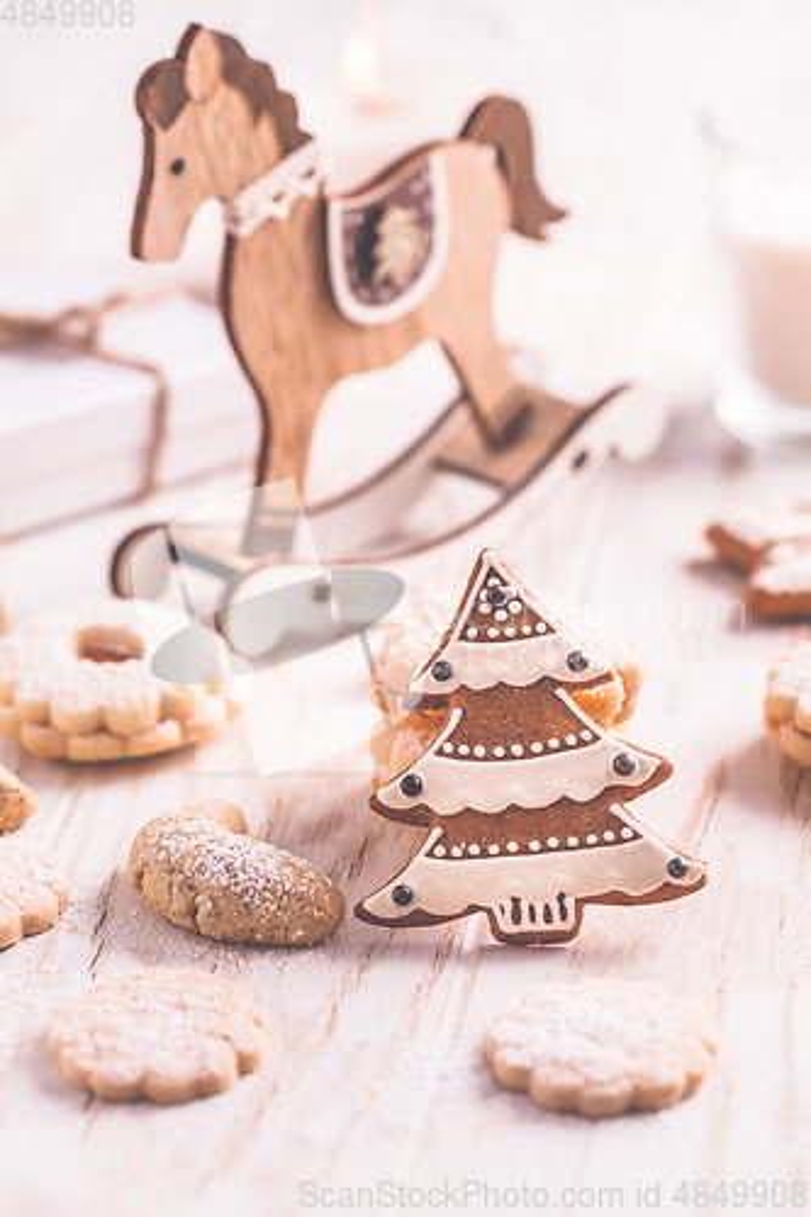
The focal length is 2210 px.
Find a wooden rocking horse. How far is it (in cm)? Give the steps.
Location: (356, 298)
Endpoints: (176, 54), (512, 526)
Size in the image = √((512 − 176)² + (526 − 54)²) = 579 px
Real size ≈ 15.1 cm
Distance from the camera = focal length × real size ÷ size in the image = 2210 × 15.1 ÷ 579 = 57.6 cm
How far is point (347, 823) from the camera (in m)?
0.512
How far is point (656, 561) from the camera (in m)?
0.623
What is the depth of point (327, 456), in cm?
68.5
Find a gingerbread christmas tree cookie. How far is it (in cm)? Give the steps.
Location: (522, 784)
Endpoints: (483, 551), (546, 940)
Size in the image = √((546 − 483)² + (940 − 551)²) = 394 px
Real size ≈ 8.3 cm
Distance from the camera = focal length × real size ÷ size in the image = 2210 × 8.3 ÷ 394 = 46.6 cm
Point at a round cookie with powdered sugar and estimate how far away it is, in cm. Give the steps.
Location: (602, 1047)
Endpoints: (485, 1045), (717, 1047)
Size in the image = √((717 − 485)² + (1047 − 1045)²) = 232 px
Real size ≈ 4.6 cm
Distance from the camera = focal length × real size ÷ size in the image = 2210 × 4.6 ÷ 232 = 43.8 cm
